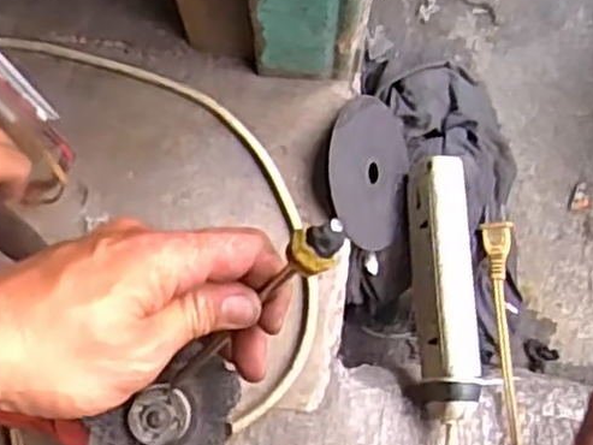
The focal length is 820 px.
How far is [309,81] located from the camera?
547mm

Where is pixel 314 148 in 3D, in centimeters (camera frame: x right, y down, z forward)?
(1.2, -4.9, 54.5)

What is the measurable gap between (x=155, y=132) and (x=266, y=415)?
0.645 feet

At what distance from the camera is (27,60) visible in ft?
1.778

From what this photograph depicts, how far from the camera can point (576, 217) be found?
2.087 feet

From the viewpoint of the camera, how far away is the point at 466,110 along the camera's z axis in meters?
0.624

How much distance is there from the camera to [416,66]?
612 millimetres

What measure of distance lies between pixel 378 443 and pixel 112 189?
24.0 cm

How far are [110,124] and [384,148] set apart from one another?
18.7 centimetres

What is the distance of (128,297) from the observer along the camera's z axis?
0.322 m

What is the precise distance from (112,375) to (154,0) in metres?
0.292

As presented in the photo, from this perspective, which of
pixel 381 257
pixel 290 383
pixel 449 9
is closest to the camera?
pixel 290 383

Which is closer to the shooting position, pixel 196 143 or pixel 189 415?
pixel 189 415

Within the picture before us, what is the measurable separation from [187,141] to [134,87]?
0.051 m

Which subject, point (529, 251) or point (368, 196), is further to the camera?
point (529, 251)

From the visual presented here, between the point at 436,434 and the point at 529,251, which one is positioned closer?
the point at 436,434

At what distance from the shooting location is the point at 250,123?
55.0 cm

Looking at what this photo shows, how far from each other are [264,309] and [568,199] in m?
0.364

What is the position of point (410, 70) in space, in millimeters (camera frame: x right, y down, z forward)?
(86, -115, 610)

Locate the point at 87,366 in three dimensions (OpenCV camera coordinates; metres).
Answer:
(-0.080, 0.055, 0.318)

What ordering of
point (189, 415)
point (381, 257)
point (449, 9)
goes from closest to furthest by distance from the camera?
point (189, 415) → point (381, 257) → point (449, 9)

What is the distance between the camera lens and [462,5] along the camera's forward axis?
663 millimetres

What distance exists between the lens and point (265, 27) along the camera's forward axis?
1.520ft
